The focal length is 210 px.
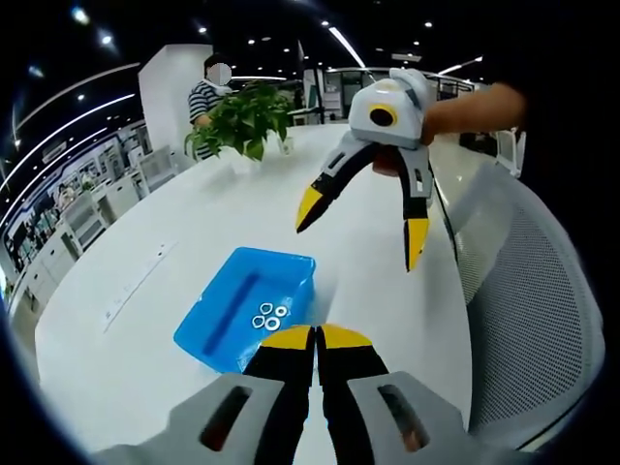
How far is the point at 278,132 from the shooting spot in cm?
63.1

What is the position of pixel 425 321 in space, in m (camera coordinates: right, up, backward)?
(0.140, -0.111, -0.214)

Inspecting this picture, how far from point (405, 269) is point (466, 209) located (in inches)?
7.93

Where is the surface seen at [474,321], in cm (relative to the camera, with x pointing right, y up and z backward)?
(24.7, -13.6, -22.4)

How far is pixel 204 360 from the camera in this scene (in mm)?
157

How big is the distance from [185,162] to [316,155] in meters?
2.454

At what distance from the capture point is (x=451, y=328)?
0.641 ft

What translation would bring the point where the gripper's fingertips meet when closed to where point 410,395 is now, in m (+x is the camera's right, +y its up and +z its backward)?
(0.026, 0.008, 0.072)

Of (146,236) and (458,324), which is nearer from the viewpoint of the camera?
(458,324)

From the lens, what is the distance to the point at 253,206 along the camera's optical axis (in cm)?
49.6

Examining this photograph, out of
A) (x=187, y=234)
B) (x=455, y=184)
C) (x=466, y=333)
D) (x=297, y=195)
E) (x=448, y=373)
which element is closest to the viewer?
(x=448, y=373)

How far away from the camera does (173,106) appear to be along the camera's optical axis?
2.005 m

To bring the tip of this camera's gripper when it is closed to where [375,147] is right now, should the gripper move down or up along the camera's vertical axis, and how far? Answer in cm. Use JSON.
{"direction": "up", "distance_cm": 15.5}

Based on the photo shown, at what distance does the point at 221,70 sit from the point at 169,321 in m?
1.709

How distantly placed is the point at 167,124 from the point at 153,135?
43.5 cm

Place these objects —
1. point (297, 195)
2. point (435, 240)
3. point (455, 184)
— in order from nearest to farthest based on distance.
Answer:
point (435, 240)
point (297, 195)
point (455, 184)

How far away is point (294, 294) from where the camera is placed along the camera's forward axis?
272 millimetres

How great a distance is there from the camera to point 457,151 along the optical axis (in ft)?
10.913

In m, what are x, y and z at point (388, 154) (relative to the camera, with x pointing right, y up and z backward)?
(0.087, 0.092, -0.216)

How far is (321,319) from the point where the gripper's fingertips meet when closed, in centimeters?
13.5

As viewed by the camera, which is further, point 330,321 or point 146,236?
point 146,236

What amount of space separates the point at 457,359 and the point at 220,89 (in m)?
1.769

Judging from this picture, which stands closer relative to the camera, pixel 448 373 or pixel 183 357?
pixel 448 373

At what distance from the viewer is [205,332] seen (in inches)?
8.36

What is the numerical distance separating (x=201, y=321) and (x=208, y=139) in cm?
58.9

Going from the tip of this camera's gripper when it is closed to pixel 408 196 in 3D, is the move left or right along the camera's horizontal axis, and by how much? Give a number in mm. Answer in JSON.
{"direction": "right", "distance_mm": 89}

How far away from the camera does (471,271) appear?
28.5 cm
